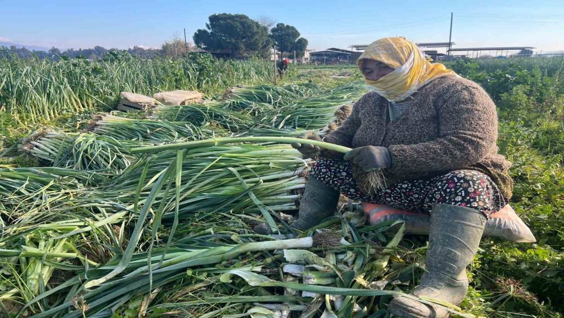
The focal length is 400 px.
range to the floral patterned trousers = 1.4 meters.
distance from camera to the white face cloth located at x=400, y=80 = 1.4 meters.
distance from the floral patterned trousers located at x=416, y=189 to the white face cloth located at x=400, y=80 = 0.4 meters.
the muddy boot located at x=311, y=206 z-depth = 1.6 meters.
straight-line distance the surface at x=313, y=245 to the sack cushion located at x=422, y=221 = 0.4 meters.
